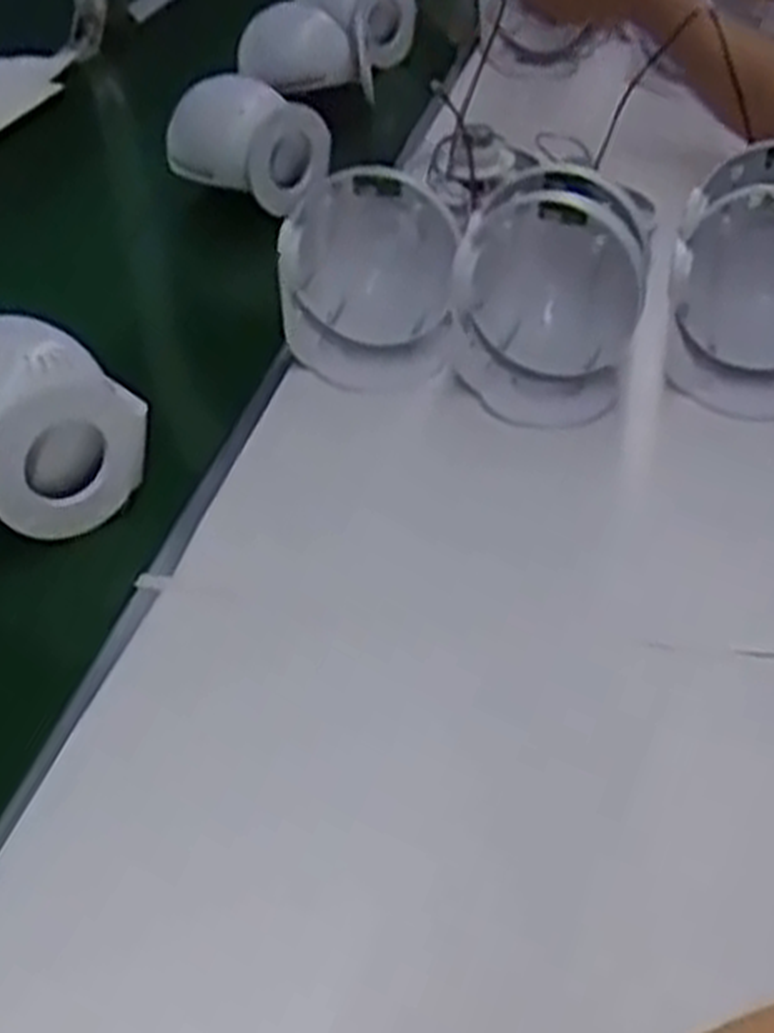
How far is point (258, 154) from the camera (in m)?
0.927
